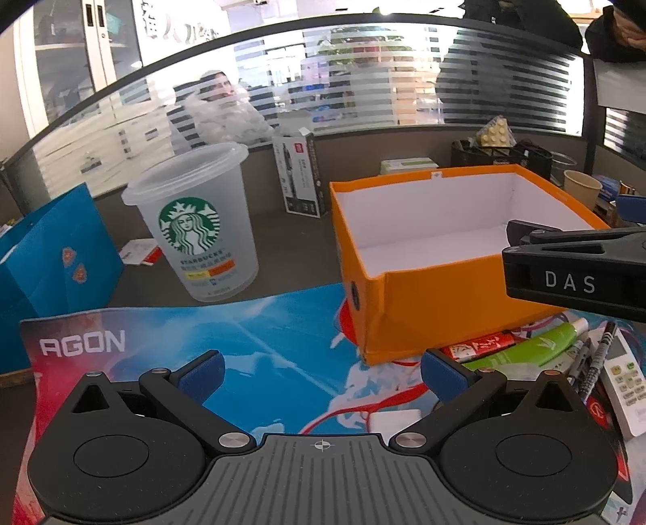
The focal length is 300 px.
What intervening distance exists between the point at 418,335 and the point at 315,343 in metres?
0.11

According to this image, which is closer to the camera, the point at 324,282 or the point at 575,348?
the point at 575,348

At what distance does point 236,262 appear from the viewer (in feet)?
1.20

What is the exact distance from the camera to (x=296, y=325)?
0.33 metres

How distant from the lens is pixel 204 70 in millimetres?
404

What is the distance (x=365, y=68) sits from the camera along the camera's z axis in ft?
1.38

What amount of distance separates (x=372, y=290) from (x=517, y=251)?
0.12 metres

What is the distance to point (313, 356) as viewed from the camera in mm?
290

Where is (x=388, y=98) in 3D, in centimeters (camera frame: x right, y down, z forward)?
(11.2, -31.8, 45.6)

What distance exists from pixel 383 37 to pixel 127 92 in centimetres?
48.0

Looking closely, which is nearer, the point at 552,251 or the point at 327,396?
the point at 552,251

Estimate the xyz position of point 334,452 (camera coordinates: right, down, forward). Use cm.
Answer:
(0.2, 3.7, 5.6)

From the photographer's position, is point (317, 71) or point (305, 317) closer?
point (305, 317)

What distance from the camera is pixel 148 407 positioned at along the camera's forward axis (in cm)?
7.8

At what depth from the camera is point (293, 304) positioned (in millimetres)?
354

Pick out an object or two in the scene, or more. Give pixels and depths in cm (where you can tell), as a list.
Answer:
- green tube (525, 349): 23.4 cm
- red packet (480, 347): 25.3 cm
- orange box (436, 298): 22.6 cm
- white remote (626, 383)
- black carton (300, 173): 47.6 cm
- blue bag (52, 258)

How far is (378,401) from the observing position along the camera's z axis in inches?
9.52

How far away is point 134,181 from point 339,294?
29.3 centimetres
